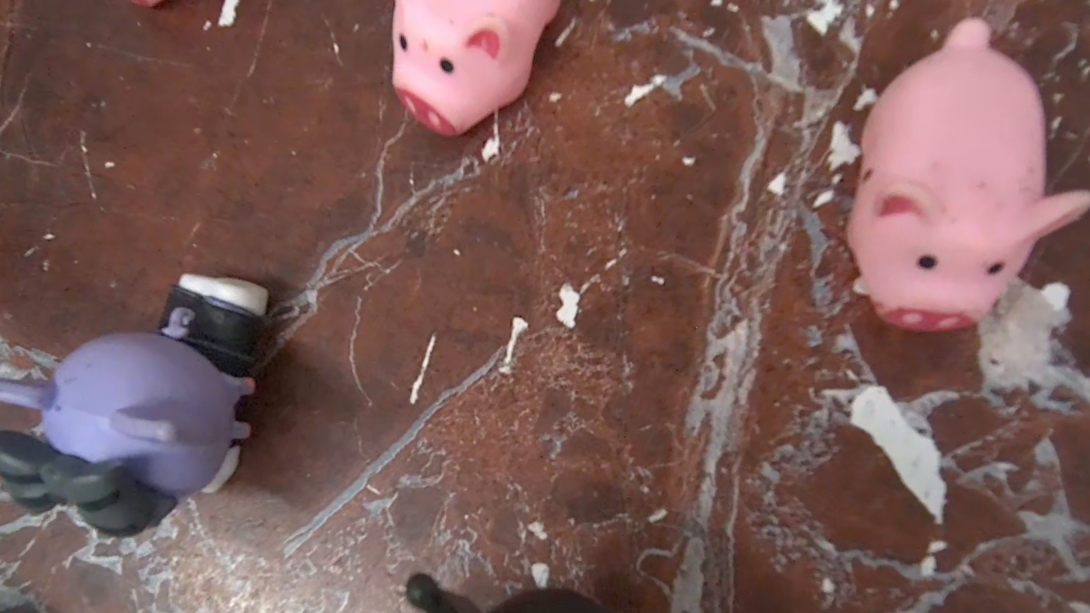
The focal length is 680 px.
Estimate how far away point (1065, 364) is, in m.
0.136
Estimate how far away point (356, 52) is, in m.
0.169
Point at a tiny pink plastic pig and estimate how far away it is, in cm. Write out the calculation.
Location: (951, 218)
Opposite edges: (873, 110), (1025, 262)
Size in the image = √((1025 - 873)² + (262 - 110)²) = 215 px
Physical size ≈ 3.8 cm
Distance from the camera = focal length × physical size / size in the image = 680 × 3.8 / 215 = 12.0 cm
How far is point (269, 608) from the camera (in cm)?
15.4
